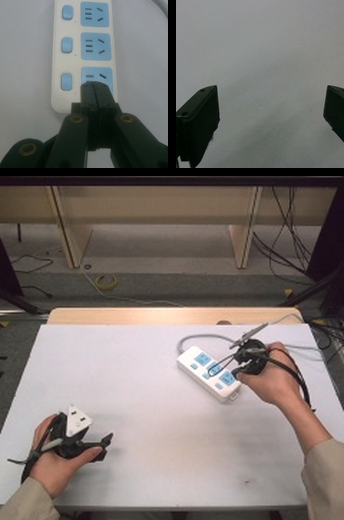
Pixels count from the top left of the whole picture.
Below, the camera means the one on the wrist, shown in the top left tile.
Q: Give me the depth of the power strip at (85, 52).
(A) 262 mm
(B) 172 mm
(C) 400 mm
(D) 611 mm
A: (B) 172 mm
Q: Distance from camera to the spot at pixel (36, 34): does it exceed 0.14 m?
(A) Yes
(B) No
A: (A) Yes
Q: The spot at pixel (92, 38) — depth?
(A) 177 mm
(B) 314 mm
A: (A) 177 mm
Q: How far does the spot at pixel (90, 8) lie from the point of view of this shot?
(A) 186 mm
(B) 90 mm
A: (A) 186 mm
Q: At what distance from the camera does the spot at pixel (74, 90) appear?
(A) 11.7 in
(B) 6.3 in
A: (B) 6.3 in
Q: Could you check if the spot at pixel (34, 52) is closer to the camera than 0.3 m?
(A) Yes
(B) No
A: (A) Yes
